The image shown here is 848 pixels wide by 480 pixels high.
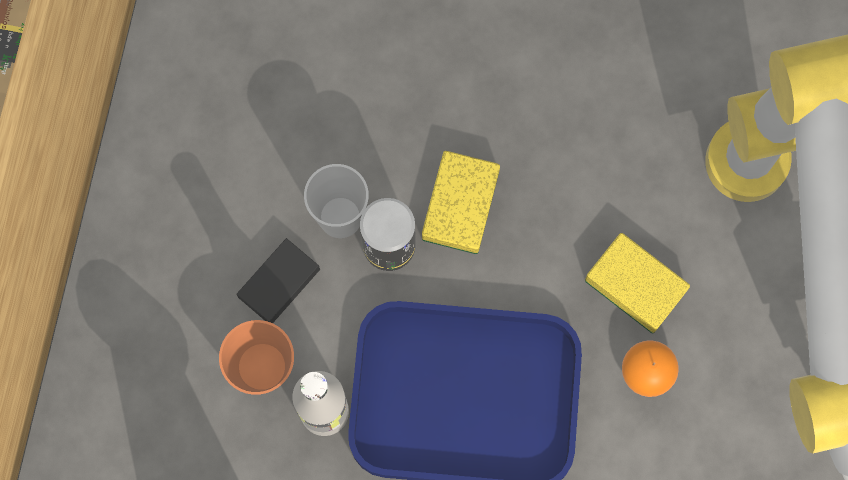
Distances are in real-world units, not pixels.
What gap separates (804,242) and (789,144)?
247mm

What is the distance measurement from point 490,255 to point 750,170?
0.338 metres

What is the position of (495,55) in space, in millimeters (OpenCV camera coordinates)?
(92, -237, 2335)

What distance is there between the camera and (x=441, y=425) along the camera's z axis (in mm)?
2228

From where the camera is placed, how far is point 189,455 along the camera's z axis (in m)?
2.223

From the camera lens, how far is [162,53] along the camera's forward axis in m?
2.336

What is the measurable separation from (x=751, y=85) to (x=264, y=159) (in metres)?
0.630

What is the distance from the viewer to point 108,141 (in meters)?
2.310

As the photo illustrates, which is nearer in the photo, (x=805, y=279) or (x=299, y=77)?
(x=805, y=279)

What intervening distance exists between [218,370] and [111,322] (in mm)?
148

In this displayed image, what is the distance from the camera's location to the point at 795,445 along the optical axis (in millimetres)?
2226

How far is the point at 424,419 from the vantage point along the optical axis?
222.9cm

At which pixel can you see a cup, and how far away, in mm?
(336, 199), 2289 mm

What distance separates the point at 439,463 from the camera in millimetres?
2218

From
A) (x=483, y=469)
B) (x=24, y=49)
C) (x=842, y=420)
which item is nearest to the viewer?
(x=842, y=420)

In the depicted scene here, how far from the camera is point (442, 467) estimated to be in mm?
2217

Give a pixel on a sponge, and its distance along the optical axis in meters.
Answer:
[460,202], 2.259 meters

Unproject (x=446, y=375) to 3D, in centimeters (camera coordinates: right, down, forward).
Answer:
(2.8, 16.7, 224.1)

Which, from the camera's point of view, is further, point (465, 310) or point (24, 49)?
point (465, 310)
